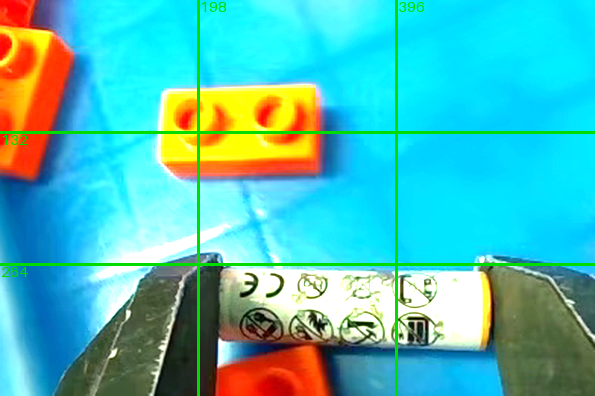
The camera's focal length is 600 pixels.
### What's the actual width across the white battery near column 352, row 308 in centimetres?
1.4 centimeters

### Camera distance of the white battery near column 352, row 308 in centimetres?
11.0 centimeters

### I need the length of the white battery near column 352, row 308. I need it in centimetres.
4.9 centimeters

